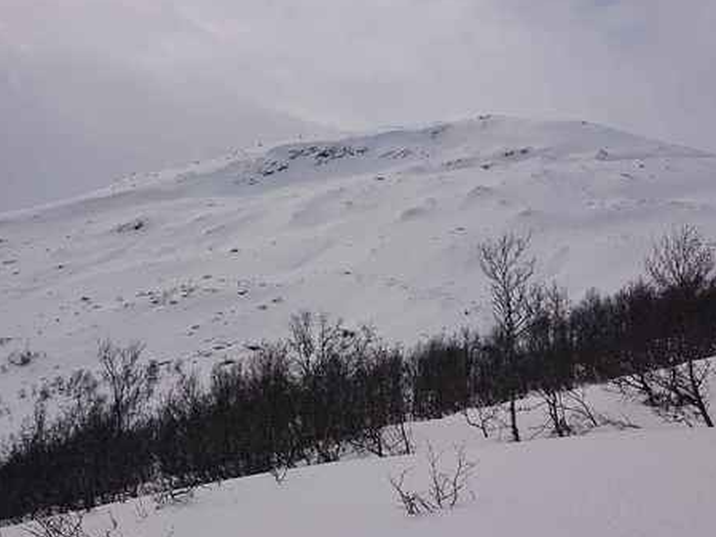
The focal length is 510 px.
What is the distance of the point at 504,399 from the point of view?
21917 millimetres

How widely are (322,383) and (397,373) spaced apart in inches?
214

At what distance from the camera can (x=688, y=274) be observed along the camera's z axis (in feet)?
47.5

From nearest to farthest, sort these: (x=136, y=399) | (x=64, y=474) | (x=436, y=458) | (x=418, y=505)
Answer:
(x=418, y=505), (x=436, y=458), (x=64, y=474), (x=136, y=399)

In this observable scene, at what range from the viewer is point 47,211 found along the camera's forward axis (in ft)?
216

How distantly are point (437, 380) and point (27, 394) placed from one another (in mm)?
22403

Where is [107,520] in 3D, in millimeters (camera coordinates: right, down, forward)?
(-4044, 4053, 8101)

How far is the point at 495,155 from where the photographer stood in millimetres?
75201

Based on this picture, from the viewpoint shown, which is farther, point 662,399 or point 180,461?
point 180,461

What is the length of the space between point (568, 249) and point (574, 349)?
16.9 m

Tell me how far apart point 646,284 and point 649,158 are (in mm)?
47656

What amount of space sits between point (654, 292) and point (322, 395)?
20.2m

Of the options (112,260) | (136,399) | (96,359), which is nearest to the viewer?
(136,399)

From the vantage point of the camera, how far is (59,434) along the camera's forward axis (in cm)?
2312

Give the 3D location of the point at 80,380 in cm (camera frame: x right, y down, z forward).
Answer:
(-1565, 627, 2804)

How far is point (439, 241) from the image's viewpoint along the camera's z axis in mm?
45313

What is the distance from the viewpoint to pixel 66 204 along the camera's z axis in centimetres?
6767

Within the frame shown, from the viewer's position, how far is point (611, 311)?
31175 millimetres

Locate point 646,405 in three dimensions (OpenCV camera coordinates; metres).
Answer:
(7.68, 3.65, 14.00)

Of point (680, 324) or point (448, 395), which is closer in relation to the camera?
point (680, 324)

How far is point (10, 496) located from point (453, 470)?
863 inches

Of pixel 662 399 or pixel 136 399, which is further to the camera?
pixel 136 399

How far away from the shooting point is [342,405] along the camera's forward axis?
2203 cm
